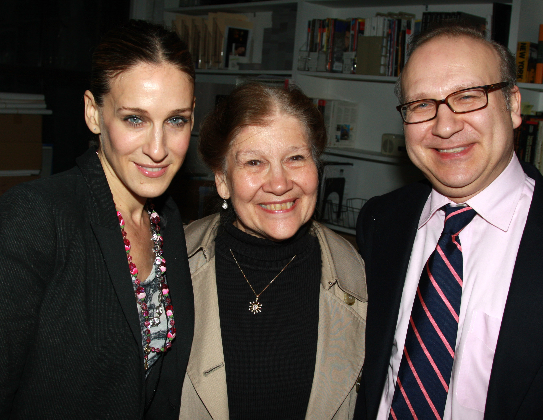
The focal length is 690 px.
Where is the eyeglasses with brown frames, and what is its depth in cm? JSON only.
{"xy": [451, 100], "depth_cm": 90.4}
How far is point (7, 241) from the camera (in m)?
0.754
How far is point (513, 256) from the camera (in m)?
0.861
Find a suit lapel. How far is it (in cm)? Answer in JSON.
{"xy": [110, 241], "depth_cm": 84.4}
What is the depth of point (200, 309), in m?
0.986
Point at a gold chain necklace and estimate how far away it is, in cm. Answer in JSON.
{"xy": [256, 303], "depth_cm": 100.1}
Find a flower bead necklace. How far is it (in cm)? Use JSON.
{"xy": [162, 281], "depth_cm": 94.7}
